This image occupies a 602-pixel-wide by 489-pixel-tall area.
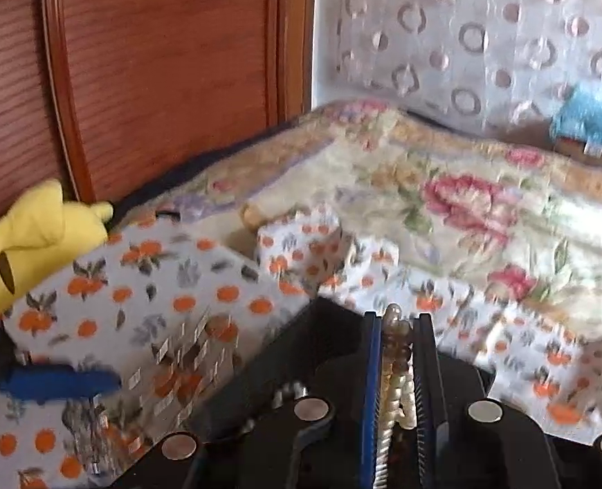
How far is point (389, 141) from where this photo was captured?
1.273 meters

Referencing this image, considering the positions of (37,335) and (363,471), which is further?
(37,335)

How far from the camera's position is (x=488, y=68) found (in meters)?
1.705

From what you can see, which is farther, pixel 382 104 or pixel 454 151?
pixel 382 104

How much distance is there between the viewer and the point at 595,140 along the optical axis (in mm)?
1429

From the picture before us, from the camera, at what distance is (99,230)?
0.714 m

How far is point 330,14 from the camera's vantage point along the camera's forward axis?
203.9 centimetres

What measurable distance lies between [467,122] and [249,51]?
1224 millimetres

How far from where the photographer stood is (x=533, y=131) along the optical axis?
5.674ft

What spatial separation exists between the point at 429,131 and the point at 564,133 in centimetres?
73.3

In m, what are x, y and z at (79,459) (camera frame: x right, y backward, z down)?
(-0.166, -0.245, 0.149)

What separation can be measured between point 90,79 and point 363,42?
159.8 cm

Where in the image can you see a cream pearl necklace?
(396, 399)

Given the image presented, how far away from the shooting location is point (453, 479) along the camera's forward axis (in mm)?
66

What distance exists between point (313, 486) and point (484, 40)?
202.1cm

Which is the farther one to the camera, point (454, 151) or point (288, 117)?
point (288, 117)

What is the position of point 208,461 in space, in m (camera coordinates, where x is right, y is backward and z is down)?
(-0.020, -0.073, 0.041)

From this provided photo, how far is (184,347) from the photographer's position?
325 mm
